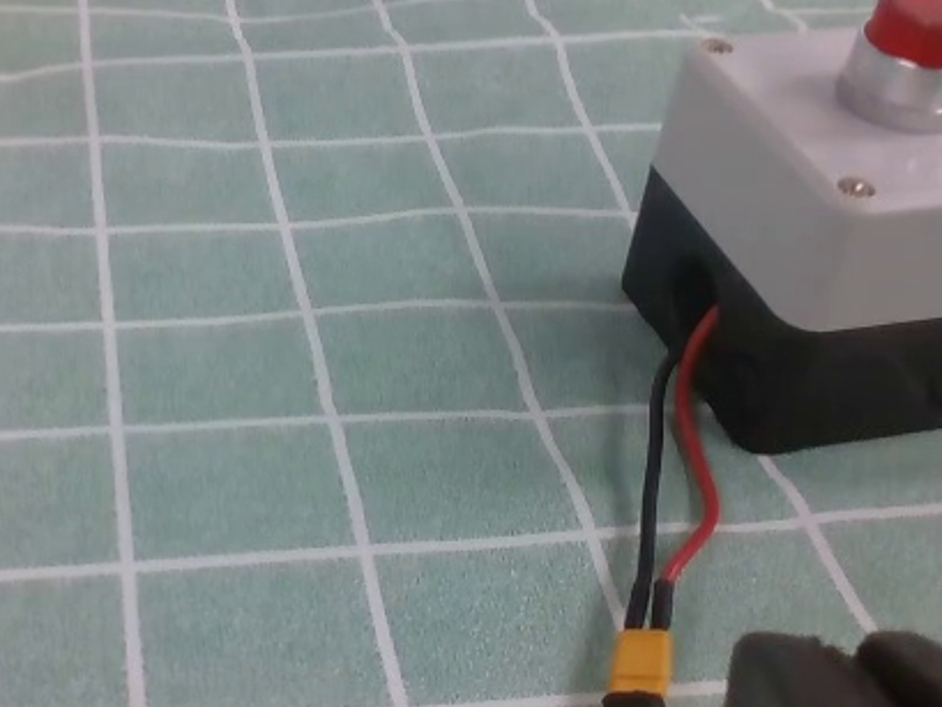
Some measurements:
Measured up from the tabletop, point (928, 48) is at 3.2 in.
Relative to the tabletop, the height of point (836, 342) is 1.2 in.
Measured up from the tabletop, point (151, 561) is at 0.0 in.
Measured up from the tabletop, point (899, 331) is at 1.2 in.
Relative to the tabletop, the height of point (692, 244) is 1.1 in.
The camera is 8.2 in above the tabletop.
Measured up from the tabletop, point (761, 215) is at 1.9 in.
